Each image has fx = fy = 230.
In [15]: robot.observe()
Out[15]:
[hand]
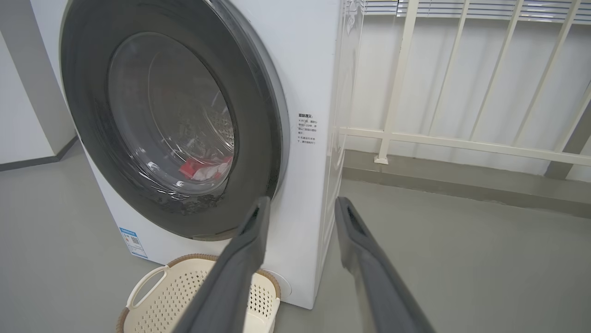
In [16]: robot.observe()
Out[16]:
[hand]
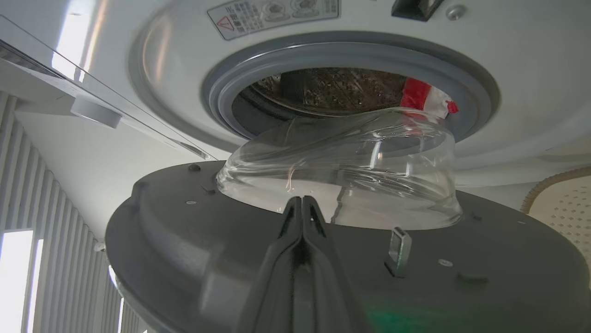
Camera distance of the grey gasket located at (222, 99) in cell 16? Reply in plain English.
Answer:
Depth: 24.1 centimeters.
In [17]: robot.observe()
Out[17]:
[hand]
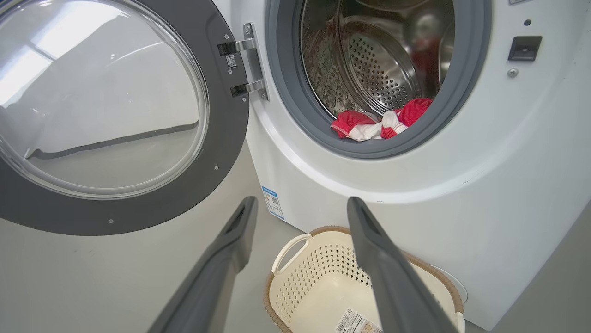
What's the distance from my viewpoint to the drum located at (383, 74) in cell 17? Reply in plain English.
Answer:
63.3 centimeters, roughly.
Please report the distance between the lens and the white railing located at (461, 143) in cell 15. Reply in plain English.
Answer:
102.4 centimeters or so.
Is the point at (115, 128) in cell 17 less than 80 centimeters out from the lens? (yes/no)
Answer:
Yes
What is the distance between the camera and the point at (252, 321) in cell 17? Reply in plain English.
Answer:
The depth is 47.1 centimeters.
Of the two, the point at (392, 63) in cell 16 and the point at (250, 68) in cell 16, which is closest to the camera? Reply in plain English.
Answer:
Looks like the point at (392, 63) in cell 16.
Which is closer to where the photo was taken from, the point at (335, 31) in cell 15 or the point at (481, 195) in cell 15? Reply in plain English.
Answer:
Closer: the point at (335, 31) in cell 15
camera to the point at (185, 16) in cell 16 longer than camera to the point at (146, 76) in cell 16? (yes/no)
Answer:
No
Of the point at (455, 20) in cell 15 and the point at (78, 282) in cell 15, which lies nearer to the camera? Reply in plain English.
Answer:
The nearer one is the point at (78, 282) in cell 15.
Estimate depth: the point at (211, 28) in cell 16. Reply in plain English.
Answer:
Somewhere near 14.1 centimeters.
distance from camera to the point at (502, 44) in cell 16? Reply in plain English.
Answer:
Around 12.1 centimeters.
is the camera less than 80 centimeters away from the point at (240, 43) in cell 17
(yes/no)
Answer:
Yes
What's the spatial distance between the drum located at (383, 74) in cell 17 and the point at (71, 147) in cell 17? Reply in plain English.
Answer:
I get 70.7 centimeters.
